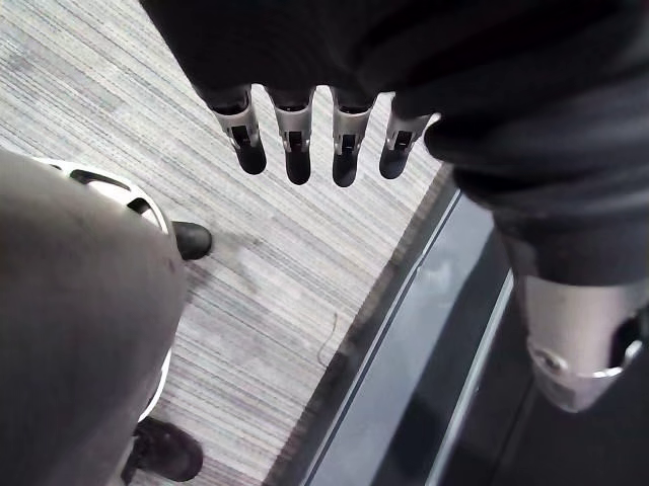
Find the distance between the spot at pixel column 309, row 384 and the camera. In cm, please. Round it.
Estimated at 60 cm.
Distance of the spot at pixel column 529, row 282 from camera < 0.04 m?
Nope.
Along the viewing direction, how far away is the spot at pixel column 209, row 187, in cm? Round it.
Its depth is about 57 cm.
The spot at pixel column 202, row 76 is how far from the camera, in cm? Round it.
8 cm.
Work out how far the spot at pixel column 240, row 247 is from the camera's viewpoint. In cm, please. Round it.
58 cm, roughly.
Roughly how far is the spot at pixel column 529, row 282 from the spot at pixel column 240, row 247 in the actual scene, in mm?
It comes to 554 mm.
